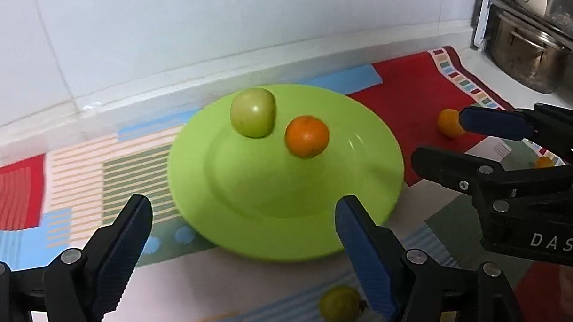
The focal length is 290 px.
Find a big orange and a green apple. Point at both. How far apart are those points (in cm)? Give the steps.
Big orange: at (308, 137), depth ≈ 25.4 cm
Green apple: at (253, 107), depth ≈ 28.9 cm
Difference in the image plane ≈ 5.6 cm
Depth difference = 28.9 − 25.4 = 3.5 cm
Total distance = √(difference in the image plane² + depth difference²) = √(5.6² + 3.5²) = 6.6 cm
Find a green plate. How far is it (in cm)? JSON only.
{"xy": [263, 202], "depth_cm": 23.6}
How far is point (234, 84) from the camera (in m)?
0.34
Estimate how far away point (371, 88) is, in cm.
35.3
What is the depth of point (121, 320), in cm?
16.1
